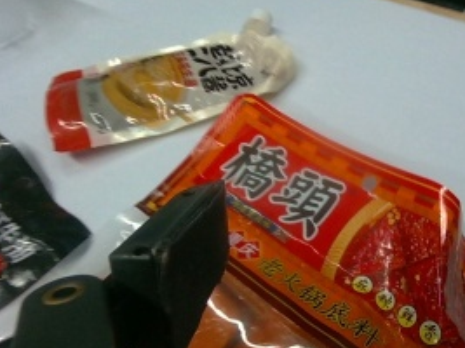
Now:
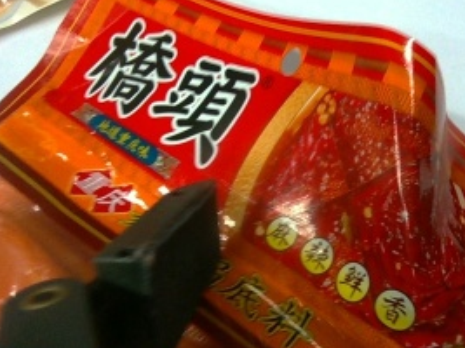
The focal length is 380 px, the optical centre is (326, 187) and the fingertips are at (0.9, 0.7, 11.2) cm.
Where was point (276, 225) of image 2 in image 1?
[358, 280]
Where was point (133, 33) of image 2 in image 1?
[256, 144]
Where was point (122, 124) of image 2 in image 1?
[249, 204]
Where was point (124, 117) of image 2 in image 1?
[251, 200]
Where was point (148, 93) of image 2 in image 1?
[268, 186]
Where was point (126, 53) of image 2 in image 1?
[250, 156]
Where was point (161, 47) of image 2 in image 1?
[276, 157]
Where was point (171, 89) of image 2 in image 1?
[284, 186]
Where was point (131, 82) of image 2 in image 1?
[255, 177]
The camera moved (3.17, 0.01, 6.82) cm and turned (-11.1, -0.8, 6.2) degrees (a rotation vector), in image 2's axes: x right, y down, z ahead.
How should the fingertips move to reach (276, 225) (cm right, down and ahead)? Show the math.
Match in image 1: (358, 280)
Lens distortion: small
Corrected for the turn = (358, 280) rotated by (11.1, 0.8, -6.2) degrees = (368, 201)
Disparity in x = 368 - 276 = 92 px
Pixels from centre = 368 - 326 = 42 px
Depth = (focal length * move right - pixels from centre * move ahead) / disparity = (380 * 3.17 - 42 * 6.82) / 92 = (1204.6 - 286.44) / 92 = 918.16 / 92 = 10.0 cm
Right of the camera = (x - centre x) * depth / focal length = (276 - 326) * 10.0 / 380 = -1.3 cm
Down from the camera = (y - centre y) * depth / focal length = (225 - 187) * 10.0 / 380 = 1.0 cm
From the fingertips = (right, down, depth) - fingertips = (-1.3, 1.0, 10.0) - (0.9, 0.7, 11.2) = (-2.2, 0.3, -1.2) cm
If I closed now, would that point be between the fingertips? maybe
